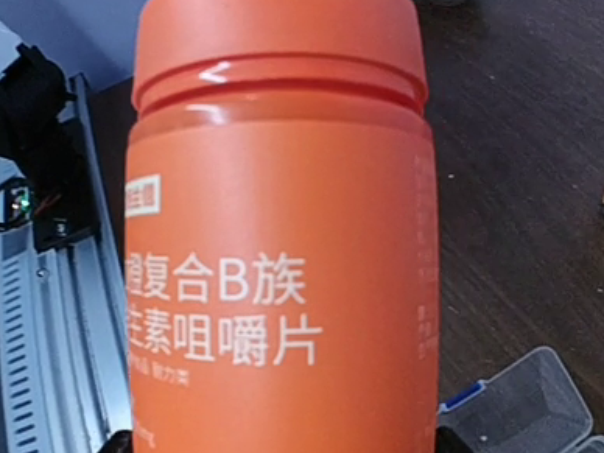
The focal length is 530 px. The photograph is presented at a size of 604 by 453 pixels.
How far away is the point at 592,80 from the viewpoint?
1.603ft

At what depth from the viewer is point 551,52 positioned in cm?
52.9

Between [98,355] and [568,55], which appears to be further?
[568,55]

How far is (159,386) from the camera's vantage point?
6.7cm

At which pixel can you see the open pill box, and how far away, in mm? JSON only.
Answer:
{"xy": [548, 436], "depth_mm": 293}

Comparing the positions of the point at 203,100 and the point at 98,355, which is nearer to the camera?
the point at 203,100

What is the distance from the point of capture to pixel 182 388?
0.065 m

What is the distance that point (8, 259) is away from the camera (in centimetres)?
46.2

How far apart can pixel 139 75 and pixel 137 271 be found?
2.9 centimetres

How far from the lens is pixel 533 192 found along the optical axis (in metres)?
0.415

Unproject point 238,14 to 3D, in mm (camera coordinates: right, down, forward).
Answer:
(-8, -28, 65)

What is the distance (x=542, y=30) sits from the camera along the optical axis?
55.9 cm

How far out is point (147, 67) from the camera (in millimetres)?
73

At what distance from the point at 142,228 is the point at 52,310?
40.4 centimetres

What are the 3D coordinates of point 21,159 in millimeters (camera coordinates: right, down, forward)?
(-267, -59, 450)

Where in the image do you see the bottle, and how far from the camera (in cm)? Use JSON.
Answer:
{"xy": [276, 274], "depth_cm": 6.3}

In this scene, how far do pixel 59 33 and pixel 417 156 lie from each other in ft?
2.224

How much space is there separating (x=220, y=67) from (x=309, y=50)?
12 mm

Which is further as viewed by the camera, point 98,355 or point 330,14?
point 98,355
